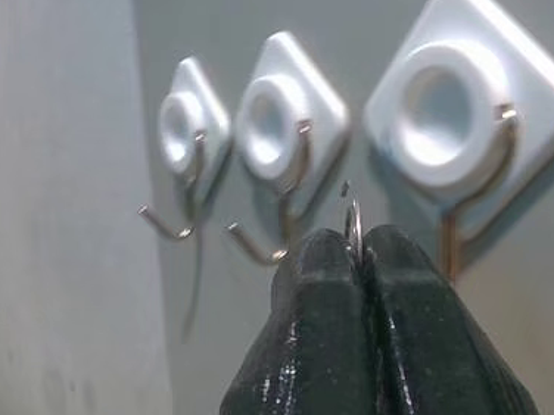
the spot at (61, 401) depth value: 46.2 centimetres
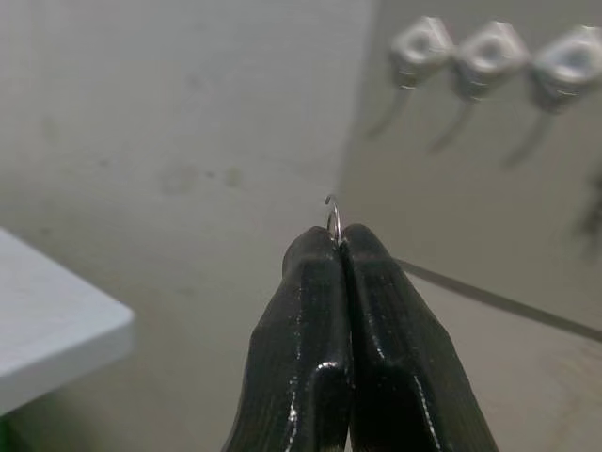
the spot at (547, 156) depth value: 31.0 centimetres
